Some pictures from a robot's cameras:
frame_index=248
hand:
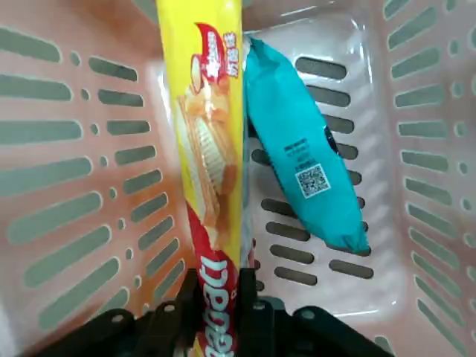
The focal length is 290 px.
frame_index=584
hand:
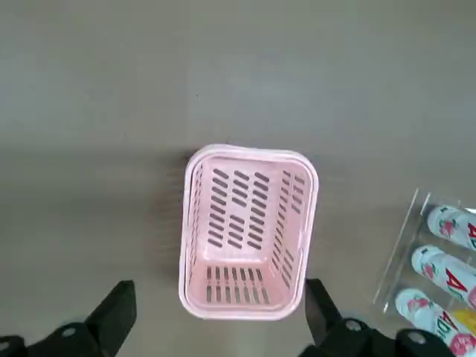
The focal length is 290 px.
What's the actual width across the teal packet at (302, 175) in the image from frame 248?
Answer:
Something like 1.4 in.
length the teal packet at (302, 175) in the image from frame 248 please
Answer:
4.8 in, roughly.
